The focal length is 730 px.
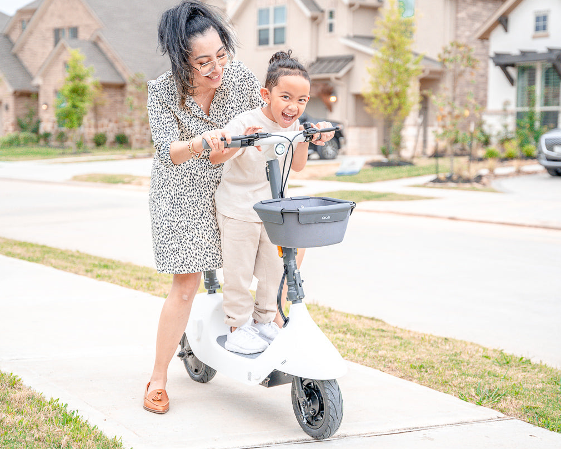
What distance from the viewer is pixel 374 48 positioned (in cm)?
2775

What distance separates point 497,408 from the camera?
3775 millimetres

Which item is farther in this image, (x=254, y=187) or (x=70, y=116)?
(x=70, y=116)

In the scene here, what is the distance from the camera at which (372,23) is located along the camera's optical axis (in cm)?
3039

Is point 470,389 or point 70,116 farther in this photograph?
point 70,116

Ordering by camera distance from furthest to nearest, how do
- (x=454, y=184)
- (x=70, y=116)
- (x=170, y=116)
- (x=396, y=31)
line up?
(x=70, y=116), (x=396, y=31), (x=454, y=184), (x=170, y=116)

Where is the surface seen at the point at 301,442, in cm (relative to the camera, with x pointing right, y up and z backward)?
(10, -99, -330)

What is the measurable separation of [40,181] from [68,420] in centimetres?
1802

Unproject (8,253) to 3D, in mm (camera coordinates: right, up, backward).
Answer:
(-3036, -325, -8129)

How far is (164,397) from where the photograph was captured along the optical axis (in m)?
3.61

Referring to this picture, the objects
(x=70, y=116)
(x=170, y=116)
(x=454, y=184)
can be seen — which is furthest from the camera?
(x=70, y=116)

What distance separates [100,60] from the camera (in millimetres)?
37621

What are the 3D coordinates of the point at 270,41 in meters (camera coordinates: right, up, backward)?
(-0.45, 7.90, -31.43)

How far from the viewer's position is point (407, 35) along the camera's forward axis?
78.0ft

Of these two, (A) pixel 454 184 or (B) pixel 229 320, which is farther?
(A) pixel 454 184

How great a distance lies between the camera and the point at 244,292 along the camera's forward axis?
3.66 m

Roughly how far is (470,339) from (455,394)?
1.42 metres

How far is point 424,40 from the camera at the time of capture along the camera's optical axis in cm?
2872

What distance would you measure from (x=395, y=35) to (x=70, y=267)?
709 inches

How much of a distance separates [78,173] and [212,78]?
2030 centimetres

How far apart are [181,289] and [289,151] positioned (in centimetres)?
88

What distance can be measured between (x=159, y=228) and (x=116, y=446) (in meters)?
1.09

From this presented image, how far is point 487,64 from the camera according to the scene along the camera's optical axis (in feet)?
99.1
